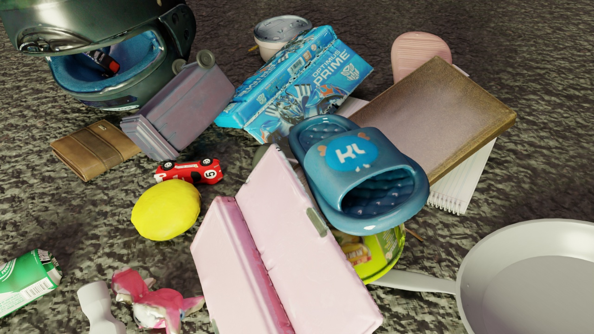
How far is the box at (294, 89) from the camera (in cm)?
69.6
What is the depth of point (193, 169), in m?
0.594
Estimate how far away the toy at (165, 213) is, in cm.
56.1
